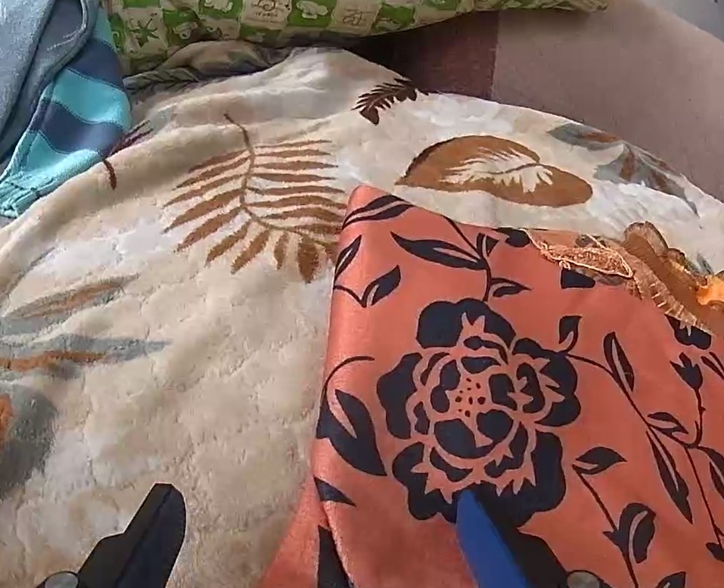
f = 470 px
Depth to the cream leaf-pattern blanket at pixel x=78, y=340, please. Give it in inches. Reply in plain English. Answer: The camera is separated from the cream leaf-pattern blanket at pixel x=78, y=340 by 6.6 in.
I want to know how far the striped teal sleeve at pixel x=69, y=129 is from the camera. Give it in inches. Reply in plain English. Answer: The striped teal sleeve at pixel x=69, y=129 is at a depth of 11.5 in.
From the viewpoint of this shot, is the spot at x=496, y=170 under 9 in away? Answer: no
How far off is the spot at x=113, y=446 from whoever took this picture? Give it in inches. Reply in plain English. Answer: The spot at x=113, y=446 appears at a camera distance of 5.3 in.
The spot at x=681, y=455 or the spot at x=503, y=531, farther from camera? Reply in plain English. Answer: As for the spot at x=681, y=455 and the spot at x=503, y=531, the farther away is the spot at x=681, y=455.
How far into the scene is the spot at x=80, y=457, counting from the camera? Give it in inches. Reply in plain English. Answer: The estimated depth of the spot at x=80, y=457 from the camera is 5.0 in.
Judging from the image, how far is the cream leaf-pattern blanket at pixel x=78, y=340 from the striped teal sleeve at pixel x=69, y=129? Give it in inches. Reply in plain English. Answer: The straight-line distance between the cream leaf-pattern blanket at pixel x=78, y=340 and the striped teal sleeve at pixel x=69, y=129 is 8.8 in.
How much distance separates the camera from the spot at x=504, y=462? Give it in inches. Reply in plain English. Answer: As far as I can tell, the spot at x=504, y=462 is 5.1 in from the camera.
